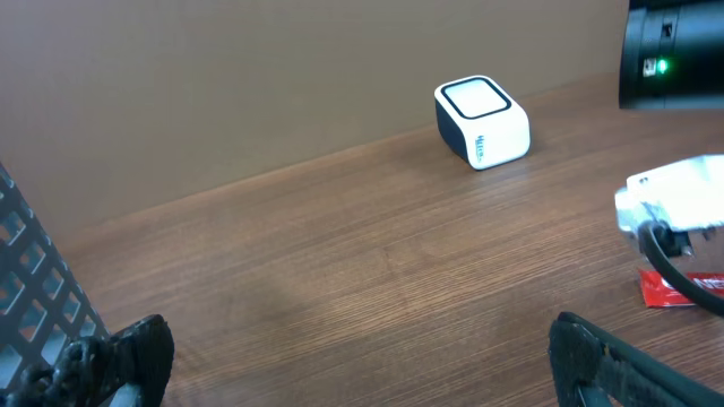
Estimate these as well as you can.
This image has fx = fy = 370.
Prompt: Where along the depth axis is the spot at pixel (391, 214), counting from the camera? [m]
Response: Approximately 0.439 m.

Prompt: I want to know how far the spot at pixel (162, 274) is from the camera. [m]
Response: Approximately 0.434 m.

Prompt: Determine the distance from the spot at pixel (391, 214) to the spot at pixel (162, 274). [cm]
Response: Approximately 28.3 cm.

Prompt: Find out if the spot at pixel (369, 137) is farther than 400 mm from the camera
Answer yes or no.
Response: Yes.

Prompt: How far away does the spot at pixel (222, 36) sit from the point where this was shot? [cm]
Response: Approximately 50.5 cm.

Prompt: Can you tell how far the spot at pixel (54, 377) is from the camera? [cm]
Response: Approximately 6.3 cm.

